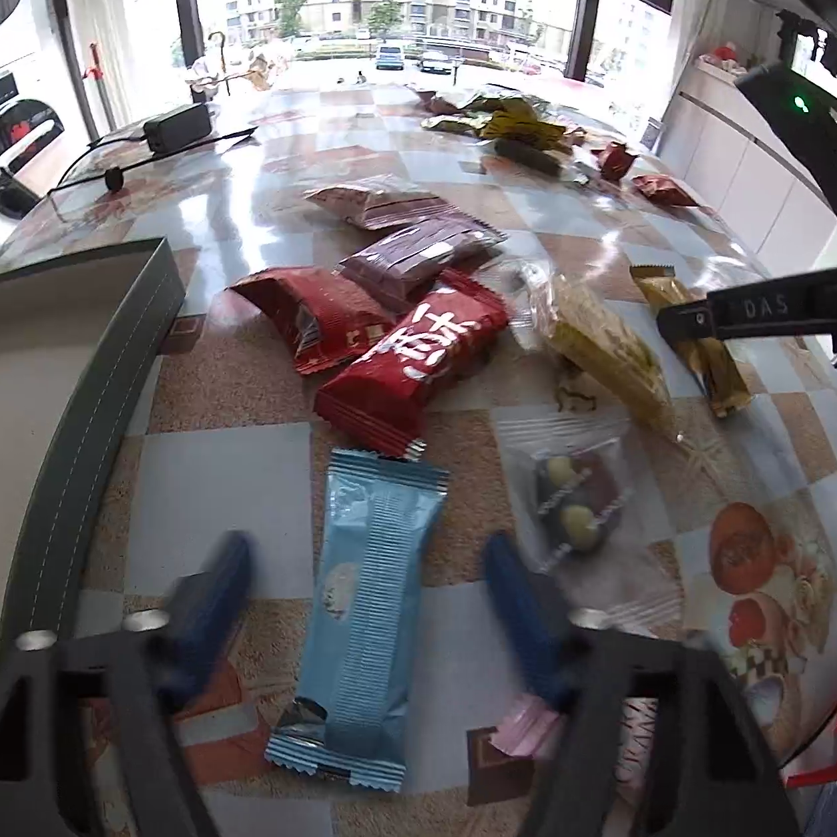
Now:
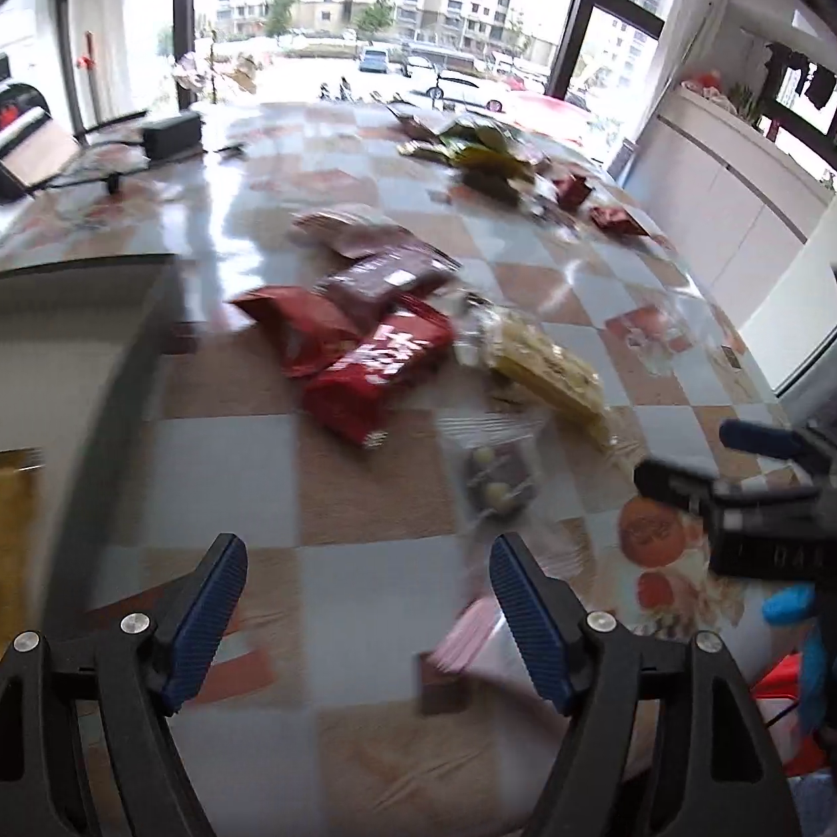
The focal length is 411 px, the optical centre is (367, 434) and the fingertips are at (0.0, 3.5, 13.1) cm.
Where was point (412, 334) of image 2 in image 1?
[456, 314]
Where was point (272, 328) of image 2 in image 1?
[282, 316]
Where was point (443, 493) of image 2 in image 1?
[505, 522]
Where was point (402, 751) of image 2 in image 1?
out of view
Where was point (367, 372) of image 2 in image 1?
[401, 364]
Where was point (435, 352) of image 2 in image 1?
[485, 336]
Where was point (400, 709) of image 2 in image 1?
[448, 798]
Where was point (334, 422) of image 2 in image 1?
[361, 430]
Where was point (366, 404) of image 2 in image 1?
[401, 405]
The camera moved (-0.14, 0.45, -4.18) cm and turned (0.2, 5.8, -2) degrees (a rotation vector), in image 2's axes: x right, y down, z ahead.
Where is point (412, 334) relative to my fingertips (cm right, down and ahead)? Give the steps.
Same point in image 1: (456, 314)
Lens distortion: too large to triangulate
Estimated depth ≈ 19.3 cm
Right of the camera = (x − centre x) × depth ÷ focal length = (412 − 367) × 19.3 ÷ 411 = 2.1 cm
Down from the camera = (y − centre y) × depth ÷ focal length = (334 − 434) × 19.3 ÷ 411 = -4.7 cm
Offset = (right, down, depth) − fingertips = (2.1, -4.7, 19.3) − (0.0, 3.5, 13.1) = (2.1, -8.2, 6.2) cm
If I closed now, would that point be between the fingertips? no
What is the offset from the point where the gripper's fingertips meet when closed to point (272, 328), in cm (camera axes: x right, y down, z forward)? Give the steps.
Same point in image 1: (282, 316)
Lens distortion: small
With the camera's turn undone = (282, 316) rotated by (-0.2, -5.8, 2) degrees = (242, 311)
Shift in x = 242 − 272 = -30 px
Pixels from centre = 242 − 367 = -125 px
Depth = (focal length × move right − pixels from centre × move ahead) ÷ shift = (411 × (-0.14) − (-125) × (-4.18)) ÷ (-30) = (-57.54 − 522.5) ÷ (-30) = -580.04 ÷ (-30) = 19.3 cm
Right of the camera ≈ -4.7 cm
Down from the camera ≈ -5.2 cm
Offset = (right, down, depth) − fingertips = (-4.7, -5.2, 19.3) − (0.0, 3.5, 13.1) = (-4.7, -8.7, 6.2) cm
If I closed now, would that point be between the fingertips? no
